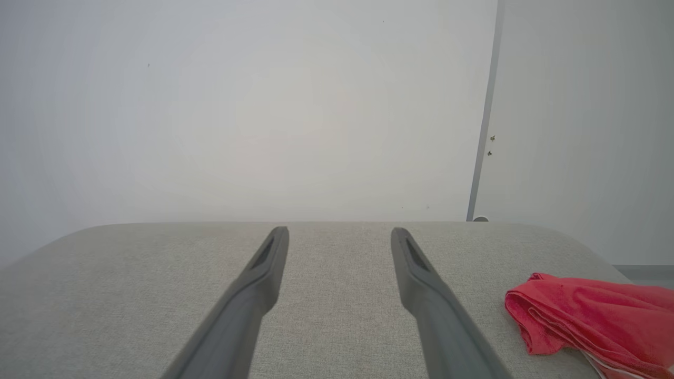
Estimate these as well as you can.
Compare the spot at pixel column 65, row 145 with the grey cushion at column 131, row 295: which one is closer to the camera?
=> The grey cushion at column 131, row 295
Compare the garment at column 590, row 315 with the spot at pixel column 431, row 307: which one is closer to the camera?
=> The spot at pixel column 431, row 307
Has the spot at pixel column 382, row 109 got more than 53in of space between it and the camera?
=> No
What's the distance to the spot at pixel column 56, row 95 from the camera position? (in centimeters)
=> Around 67.2cm
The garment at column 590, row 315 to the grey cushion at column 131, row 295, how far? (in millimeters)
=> Around 521mm
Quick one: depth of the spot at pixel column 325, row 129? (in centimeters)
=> Around 62.8cm
